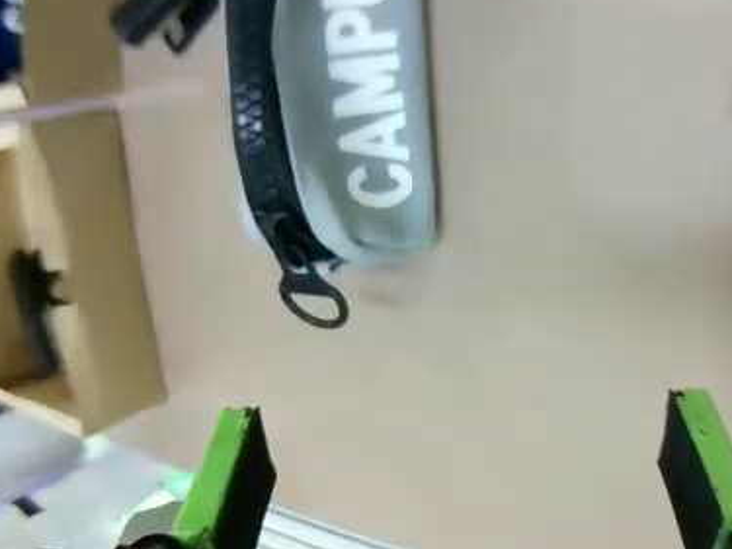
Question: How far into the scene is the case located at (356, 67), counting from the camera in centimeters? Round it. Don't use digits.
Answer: thirty-five centimetres

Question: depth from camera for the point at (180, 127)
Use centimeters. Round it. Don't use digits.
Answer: forty-eight centimetres

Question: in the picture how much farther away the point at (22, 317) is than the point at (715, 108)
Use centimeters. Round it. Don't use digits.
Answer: thirty-one centimetres

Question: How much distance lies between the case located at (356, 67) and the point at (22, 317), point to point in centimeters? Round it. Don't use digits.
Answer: forty-two centimetres

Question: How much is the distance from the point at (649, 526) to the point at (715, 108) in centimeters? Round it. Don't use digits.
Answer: twenty-three centimetres

